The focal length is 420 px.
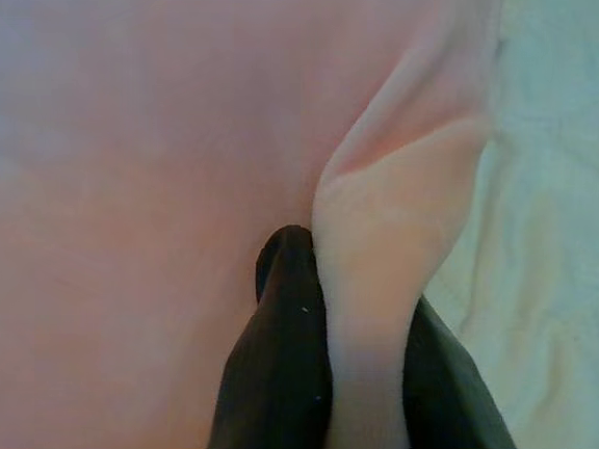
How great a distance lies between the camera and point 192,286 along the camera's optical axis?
9.9 centimetres

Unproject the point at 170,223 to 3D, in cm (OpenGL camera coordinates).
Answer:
(-3.1, 0.0, -10.1)

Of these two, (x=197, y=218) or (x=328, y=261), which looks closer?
(x=328, y=261)

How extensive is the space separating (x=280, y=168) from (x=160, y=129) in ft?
0.100

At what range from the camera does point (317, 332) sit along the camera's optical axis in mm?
61

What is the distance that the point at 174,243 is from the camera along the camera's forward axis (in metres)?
0.100

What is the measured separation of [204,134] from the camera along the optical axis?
103 millimetres

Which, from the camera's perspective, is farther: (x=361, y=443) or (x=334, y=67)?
(x=334, y=67)

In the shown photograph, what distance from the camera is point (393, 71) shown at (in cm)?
10.3

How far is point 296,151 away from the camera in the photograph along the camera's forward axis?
102 mm

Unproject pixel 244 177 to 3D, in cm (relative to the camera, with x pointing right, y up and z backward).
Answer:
(-1.3, 1.1, -10.3)

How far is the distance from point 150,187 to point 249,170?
2.4cm

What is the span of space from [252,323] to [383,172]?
0.136 ft

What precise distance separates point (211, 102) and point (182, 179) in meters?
0.020

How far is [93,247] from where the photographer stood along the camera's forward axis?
0.098m

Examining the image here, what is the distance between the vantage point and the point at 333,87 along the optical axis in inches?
4.11

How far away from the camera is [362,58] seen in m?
0.105

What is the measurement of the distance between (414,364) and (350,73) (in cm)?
7.3

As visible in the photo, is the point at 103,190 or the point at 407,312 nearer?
the point at 407,312

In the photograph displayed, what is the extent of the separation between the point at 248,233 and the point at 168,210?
2.0 cm

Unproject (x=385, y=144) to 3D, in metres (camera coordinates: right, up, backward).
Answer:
(0.019, 0.017, -0.094)
